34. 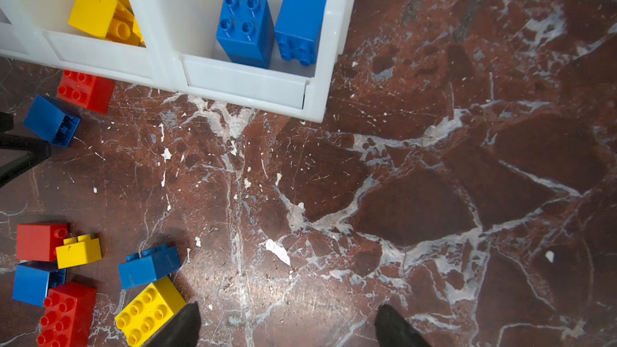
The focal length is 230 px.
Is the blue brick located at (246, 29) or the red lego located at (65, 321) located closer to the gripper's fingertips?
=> the blue brick
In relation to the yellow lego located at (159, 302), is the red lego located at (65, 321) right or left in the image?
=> left
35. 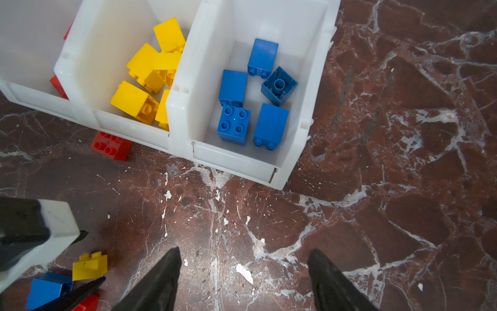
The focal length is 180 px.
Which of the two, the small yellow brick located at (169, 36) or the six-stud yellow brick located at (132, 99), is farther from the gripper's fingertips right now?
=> the small yellow brick
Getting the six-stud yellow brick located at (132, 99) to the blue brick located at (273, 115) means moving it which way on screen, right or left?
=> right
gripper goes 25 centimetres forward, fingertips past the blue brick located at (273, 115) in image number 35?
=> yes
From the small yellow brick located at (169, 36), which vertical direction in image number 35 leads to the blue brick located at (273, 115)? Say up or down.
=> down
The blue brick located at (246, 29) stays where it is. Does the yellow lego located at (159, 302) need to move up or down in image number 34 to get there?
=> up
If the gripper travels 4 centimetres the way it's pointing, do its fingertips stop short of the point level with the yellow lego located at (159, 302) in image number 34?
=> yes
